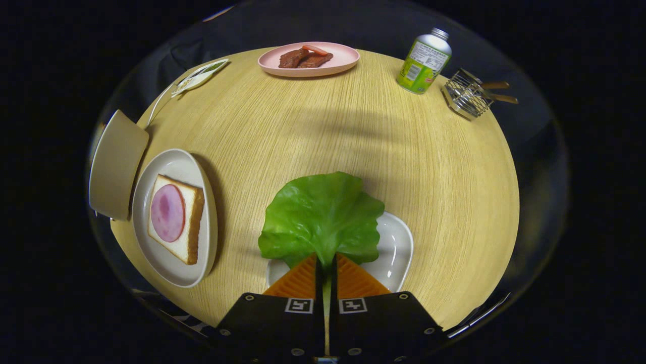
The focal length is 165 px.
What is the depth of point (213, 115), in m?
0.197
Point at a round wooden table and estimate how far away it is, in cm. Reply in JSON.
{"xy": [313, 137], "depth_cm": 18.6}
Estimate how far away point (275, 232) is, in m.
0.143
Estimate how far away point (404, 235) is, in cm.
15.0
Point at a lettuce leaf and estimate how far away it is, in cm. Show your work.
Position in the image: (323, 217)
Edges: (264, 219), (376, 220)
Span in pixels = √((376 - 264)² + (220 - 219)²) = 112 px
Physical span ≈ 10.4 cm
Distance from the camera = focal length · physical span / span in pixels = 165 · 10.4 / 112 = 15.3 cm
